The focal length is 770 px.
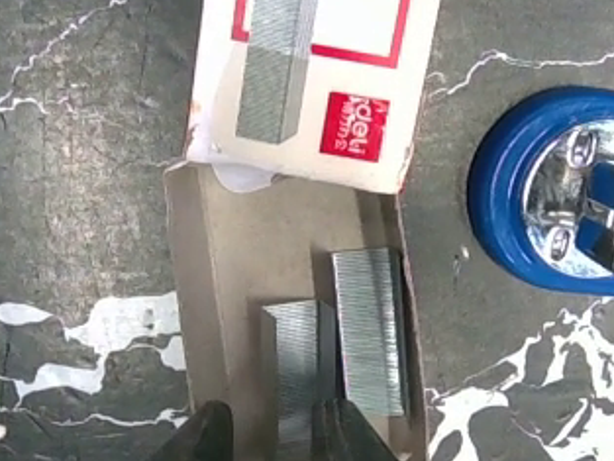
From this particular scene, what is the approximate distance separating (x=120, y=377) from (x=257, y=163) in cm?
5.7

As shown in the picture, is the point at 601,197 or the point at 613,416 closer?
the point at 601,197

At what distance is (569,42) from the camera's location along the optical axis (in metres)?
0.14

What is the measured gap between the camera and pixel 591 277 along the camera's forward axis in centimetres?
14.3

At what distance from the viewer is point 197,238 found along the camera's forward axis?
0.15 metres

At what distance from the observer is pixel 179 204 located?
0.14m

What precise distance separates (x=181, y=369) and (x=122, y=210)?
34 mm

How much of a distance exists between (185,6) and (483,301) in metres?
0.08

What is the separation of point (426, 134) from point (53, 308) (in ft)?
0.26

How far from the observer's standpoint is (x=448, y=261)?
151 millimetres

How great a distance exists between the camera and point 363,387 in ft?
0.49

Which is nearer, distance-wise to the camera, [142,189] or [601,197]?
[601,197]

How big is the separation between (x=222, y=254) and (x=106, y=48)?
1.65 inches

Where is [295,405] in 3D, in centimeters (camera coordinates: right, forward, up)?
(-0.2, 14.8, -3.4)

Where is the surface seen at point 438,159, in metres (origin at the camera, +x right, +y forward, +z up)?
(0.025, 0.147, 0.013)

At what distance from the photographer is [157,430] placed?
157 millimetres

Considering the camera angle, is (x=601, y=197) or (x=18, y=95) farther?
(x=18, y=95)

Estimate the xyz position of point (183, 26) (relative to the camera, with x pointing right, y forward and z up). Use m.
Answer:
(-0.022, 0.141, 0.035)

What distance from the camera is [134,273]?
15.0cm

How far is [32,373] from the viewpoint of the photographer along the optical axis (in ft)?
0.51

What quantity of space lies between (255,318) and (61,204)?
42 millimetres
